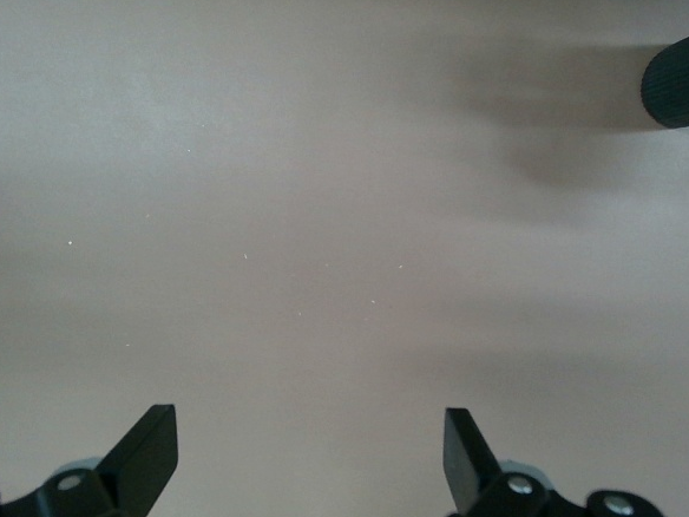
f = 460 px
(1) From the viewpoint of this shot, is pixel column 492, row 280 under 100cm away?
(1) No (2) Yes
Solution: 2
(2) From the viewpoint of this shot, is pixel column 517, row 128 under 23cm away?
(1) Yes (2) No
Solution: 2
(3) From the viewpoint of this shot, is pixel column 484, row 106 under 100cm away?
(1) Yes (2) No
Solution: 1
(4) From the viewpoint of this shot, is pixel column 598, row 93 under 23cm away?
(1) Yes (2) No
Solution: 2
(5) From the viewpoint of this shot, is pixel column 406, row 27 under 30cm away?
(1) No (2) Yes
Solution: 1
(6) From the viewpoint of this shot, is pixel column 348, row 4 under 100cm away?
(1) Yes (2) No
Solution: 1
